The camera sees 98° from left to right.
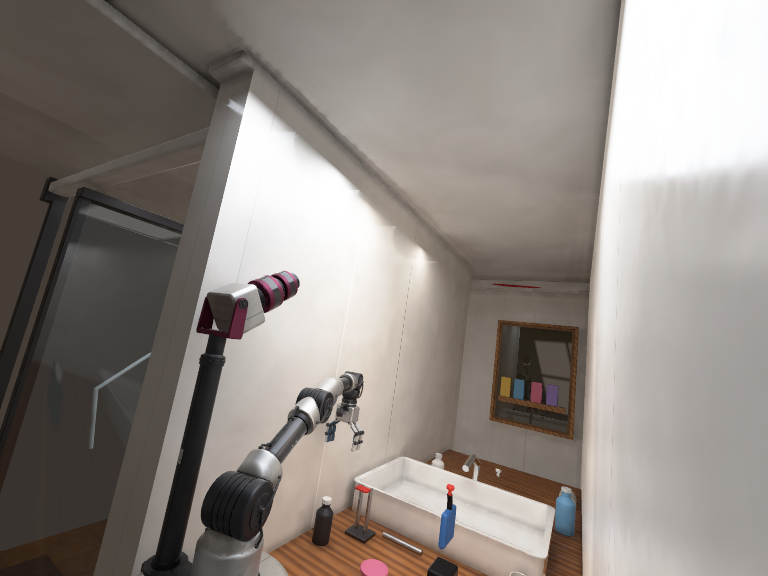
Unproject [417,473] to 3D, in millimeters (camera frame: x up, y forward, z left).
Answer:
(-1115, 2005, -201)

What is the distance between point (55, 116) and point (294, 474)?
6.339 ft

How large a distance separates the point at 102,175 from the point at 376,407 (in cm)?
189.8

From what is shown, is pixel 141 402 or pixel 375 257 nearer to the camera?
pixel 141 402

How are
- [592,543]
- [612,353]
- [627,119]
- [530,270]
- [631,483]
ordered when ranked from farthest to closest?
[530,270] > [592,543] > [612,353] > [627,119] > [631,483]

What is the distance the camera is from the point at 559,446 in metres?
2.992

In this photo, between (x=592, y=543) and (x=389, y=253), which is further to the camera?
(x=389, y=253)

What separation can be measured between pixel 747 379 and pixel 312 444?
1505 millimetres

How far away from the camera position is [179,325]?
0.983 m

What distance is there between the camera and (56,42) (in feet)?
3.567

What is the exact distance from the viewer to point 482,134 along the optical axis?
128.5 cm

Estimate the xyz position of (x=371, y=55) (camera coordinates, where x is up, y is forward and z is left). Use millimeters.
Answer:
(701, 1006, 38)

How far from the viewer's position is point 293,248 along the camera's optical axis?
1.271 metres

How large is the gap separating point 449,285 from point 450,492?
1.783 meters

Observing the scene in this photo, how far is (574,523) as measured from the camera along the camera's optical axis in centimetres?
169.3

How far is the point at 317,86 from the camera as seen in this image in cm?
116.4

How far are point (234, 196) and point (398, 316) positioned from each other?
120.9 centimetres

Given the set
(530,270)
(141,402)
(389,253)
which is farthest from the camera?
(530,270)

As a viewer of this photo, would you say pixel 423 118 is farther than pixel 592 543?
Yes

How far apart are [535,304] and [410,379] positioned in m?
1.821

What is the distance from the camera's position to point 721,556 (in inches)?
4.71

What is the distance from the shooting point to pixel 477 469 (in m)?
1.981

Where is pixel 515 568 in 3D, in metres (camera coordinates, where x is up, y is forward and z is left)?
(-1.038, 1.235, -0.487)
